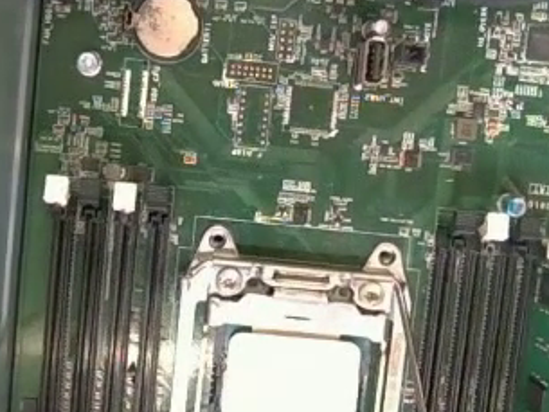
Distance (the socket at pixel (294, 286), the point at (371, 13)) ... 9.3cm.
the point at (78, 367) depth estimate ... 23.4cm.
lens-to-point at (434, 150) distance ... 23.9cm.
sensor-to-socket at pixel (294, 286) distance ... 23.3cm.
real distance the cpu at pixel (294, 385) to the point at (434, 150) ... 9.1cm.
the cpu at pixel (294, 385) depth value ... 23.3cm.
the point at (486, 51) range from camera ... 23.8cm.
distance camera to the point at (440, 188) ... 24.0cm.
